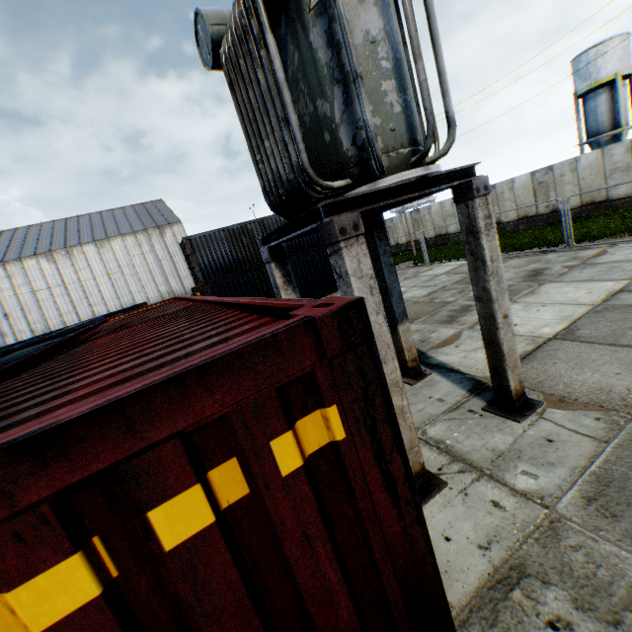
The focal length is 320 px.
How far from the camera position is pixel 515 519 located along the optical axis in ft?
10.8

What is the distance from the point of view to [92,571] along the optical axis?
3.19 ft

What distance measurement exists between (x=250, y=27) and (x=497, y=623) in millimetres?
6290

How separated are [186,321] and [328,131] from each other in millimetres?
2860

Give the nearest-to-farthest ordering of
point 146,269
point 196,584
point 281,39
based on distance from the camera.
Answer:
point 196,584
point 281,39
point 146,269

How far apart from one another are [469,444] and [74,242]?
46.2m

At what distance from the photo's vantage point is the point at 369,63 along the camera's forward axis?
11.2ft

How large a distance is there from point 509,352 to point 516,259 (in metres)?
11.9

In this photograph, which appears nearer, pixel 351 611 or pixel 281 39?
pixel 351 611

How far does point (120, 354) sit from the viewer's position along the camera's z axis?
2744 mm

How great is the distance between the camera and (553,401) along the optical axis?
15.7ft

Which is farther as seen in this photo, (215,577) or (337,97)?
(337,97)

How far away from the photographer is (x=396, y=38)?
3482mm

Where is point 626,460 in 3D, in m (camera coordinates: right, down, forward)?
(3.48, 1.62, 3.54)

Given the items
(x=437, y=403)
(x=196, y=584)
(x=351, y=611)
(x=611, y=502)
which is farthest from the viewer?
(x=437, y=403)

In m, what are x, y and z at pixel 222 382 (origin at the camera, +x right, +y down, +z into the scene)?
(-0.33, 0.23, 1.11)

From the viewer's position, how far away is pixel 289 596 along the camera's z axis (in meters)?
1.32

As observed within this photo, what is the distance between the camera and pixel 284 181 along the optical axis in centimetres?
414

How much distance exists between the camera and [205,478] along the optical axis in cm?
112

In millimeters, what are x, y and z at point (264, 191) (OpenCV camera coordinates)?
(-794, -1913, 4840)

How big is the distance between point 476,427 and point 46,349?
673cm

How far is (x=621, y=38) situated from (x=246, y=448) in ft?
147

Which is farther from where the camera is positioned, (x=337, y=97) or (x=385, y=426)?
(x=337, y=97)
